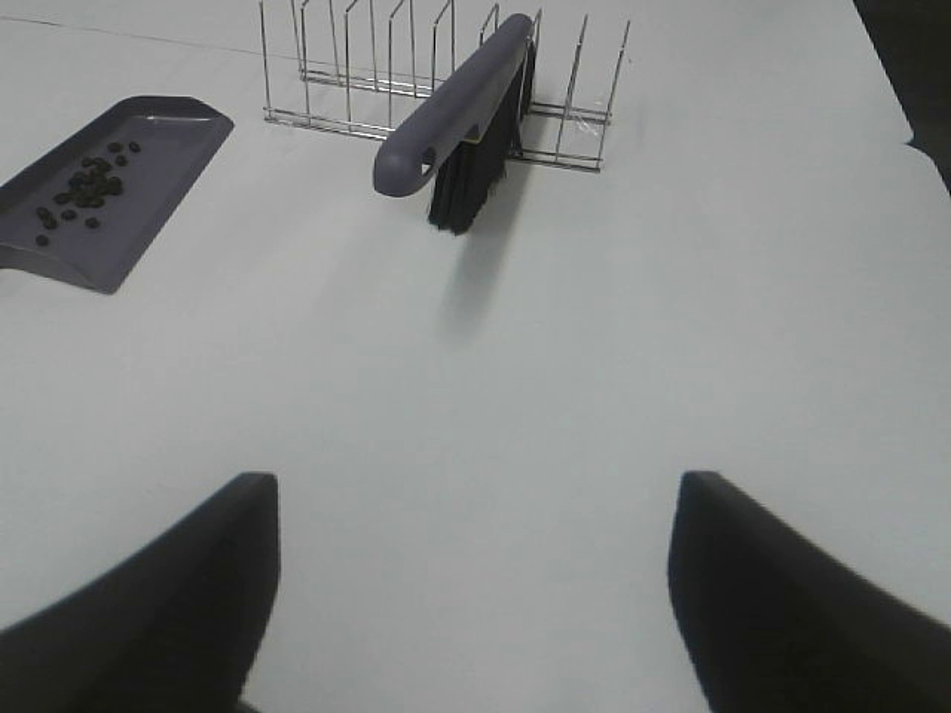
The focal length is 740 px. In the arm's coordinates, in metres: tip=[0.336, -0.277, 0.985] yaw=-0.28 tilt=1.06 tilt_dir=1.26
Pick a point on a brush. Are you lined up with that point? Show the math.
Brush: pixel (461, 119)
Spot straight below the gripper: below the picture
Gap right in the picture ≈ 0.007 m
Gap up in the picture ≈ 0.333 m
Picture right, in the arm's axes = (cos(yaw), sin(yaw)) = (cos(-0.28), sin(-0.28)) = (0.961, -0.276)
Picture up, in the arm's axes = (-sin(yaw), cos(yaw)) = (0.276, 0.961)
Move = gap right * picture right + gap up * picture up = 0.007 * (0.961, -0.276) + 0.333 * (0.276, 0.961) = (0.099, 0.318) m
Target = tip + move = (0.336, -0.277) + (0.099, 0.318) = (0.435, 0.041) m
Distance to move = sqrt(0.099^2 + 0.318^2) = 0.333 m
Lined up (within 0.02 m)? 0.333 >= 0.02, so no
